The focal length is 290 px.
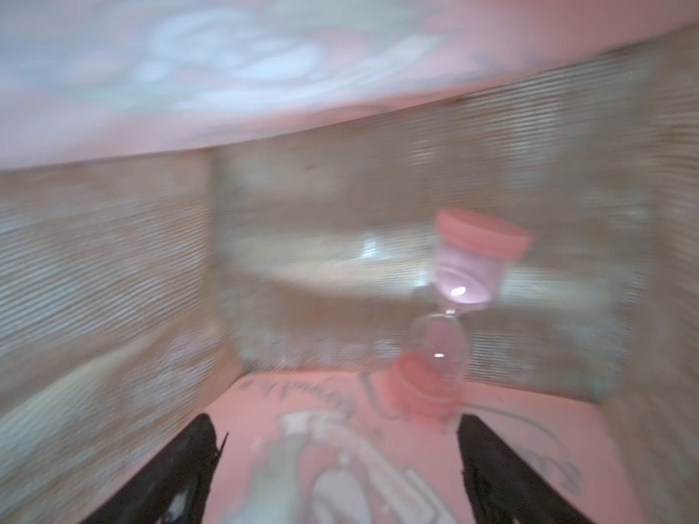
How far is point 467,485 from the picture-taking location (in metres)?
0.095

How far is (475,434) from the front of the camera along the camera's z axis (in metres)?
0.084

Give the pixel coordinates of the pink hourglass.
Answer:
(449, 313)

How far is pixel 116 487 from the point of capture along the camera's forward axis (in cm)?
23.7

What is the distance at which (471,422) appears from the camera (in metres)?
0.089

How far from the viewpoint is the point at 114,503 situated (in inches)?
2.41

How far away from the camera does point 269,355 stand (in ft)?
0.921

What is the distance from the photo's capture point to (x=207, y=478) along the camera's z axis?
0.090 m
